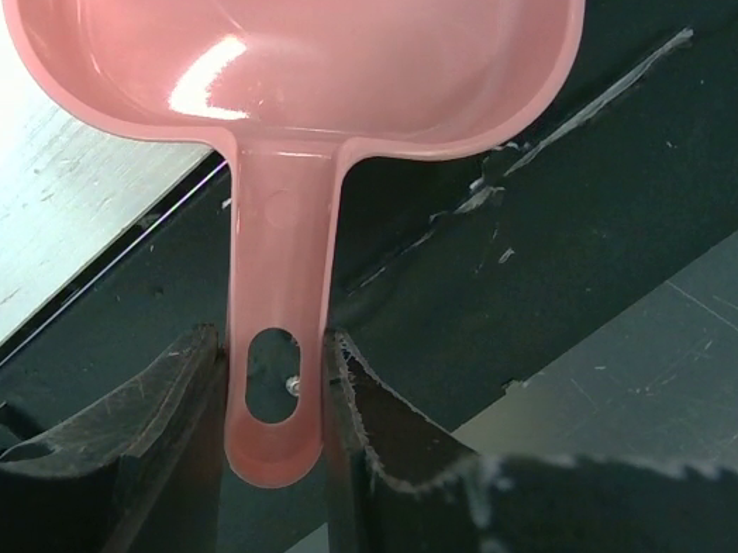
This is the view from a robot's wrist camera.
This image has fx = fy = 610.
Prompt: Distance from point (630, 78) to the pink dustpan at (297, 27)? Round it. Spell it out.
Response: Eleven centimetres.

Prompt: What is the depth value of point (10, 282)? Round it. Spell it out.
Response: Twenty centimetres.

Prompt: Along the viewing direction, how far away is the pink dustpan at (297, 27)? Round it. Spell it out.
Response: Fifteen centimetres.

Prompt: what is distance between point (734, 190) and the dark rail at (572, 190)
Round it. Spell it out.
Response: Six centimetres.

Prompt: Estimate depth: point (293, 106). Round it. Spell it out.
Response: Sixteen centimetres.

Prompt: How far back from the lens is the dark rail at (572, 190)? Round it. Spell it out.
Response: Twenty-one centimetres.

